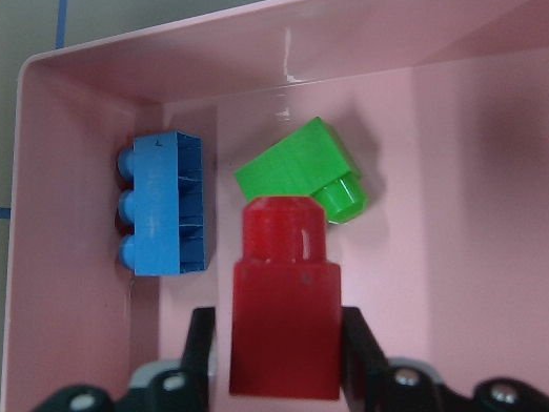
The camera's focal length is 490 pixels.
Q: Lateral shift needed to align the end effector with the pink box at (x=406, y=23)?
A: 7.1 cm right
Q: How much space is there between your fingertips and the red brick?
A: 2.7 cm
Q: What's the vertical misalignment between the gripper heading and the pink box, seen in the wrist cam?
A: 11.5 cm up
Q: How far ahead, along the approach direction, is the pink box from the gripper fingers?
A: 9.6 cm
